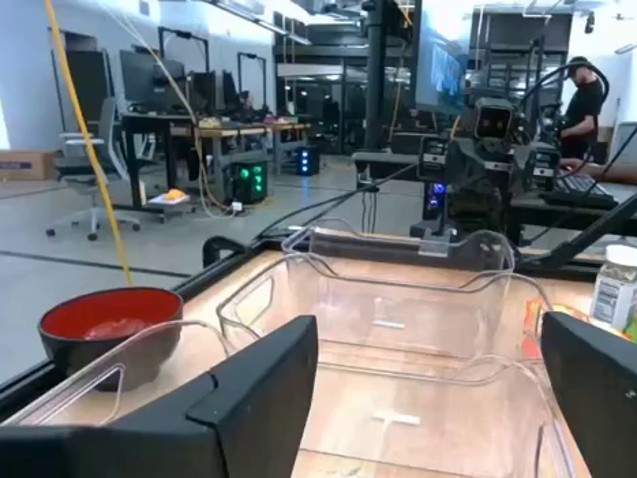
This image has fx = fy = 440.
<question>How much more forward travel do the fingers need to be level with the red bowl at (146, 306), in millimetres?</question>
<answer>296 mm</answer>
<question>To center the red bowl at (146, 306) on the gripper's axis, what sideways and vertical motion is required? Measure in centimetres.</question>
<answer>25.0 cm left and 14.8 cm down</answer>
